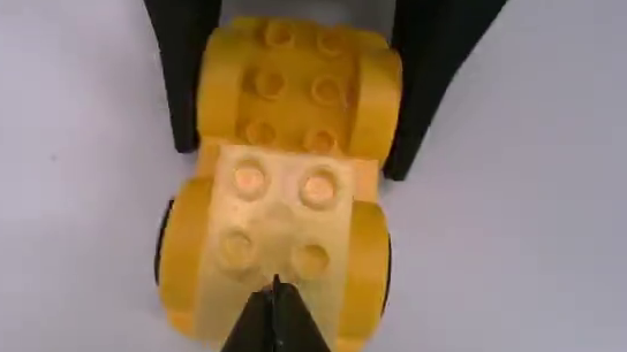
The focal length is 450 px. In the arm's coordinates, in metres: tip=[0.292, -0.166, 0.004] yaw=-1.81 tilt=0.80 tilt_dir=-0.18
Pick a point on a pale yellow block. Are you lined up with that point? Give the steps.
Pale yellow block: pixel (265, 254)
Where the gripper would land, going straight down: (283, 311)
Offset right in the picture ≈ -0.002 m
Offset up in the picture ≈ 0.012 m
Picture right, in the arm's axes = (cos(yaw), sin(yaw)) = (cos(-1.81), sin(-1.81)) = (-0.237, -0.972)
Picture up, in the arm's axes = (-sin(yaw), cos(yaw)) = (0.972, -0.237)
Move = offset right × picture right + offset up × picture up = -0.002 × (-0.237, -0.972) + 0.012 × (0.972, -0.237) = (0.012, -0.001) m
Target = tip + move = (0.292, -0.166) + (0.012, -0.001) = (0.304, -0.167) m
Distance to move = √(0.012² + (-0.001)²) = 0.012 m
Lined up (within 0.02 m)? 0.012 < 0.02, so yes
